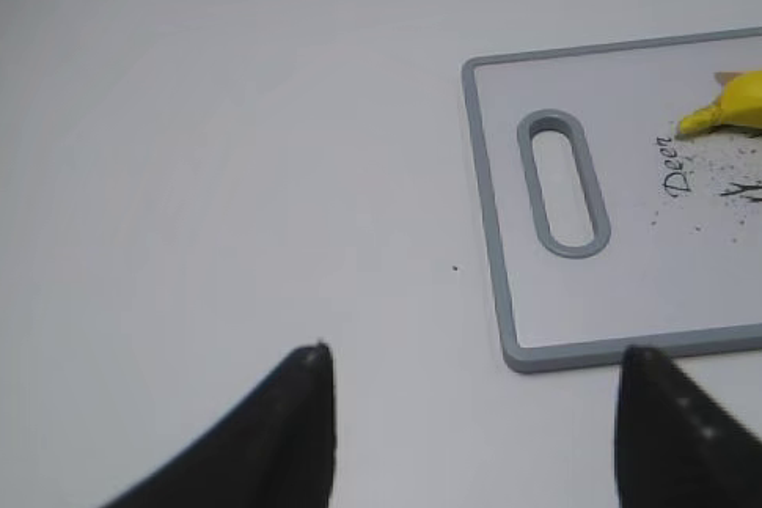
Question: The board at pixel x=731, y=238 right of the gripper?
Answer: yes

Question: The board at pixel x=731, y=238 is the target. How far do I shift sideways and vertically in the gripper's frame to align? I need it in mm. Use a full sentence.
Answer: The sideways and vertical offset from the gripper's axis to the board at pixel x=731, y=238 is 139 millimeters to the right and 90 millimeters down.

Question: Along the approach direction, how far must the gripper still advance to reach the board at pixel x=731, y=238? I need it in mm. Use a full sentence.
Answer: The axial distance from the jaws to the board at pixel x=731, y=238 is 277 millimeters.

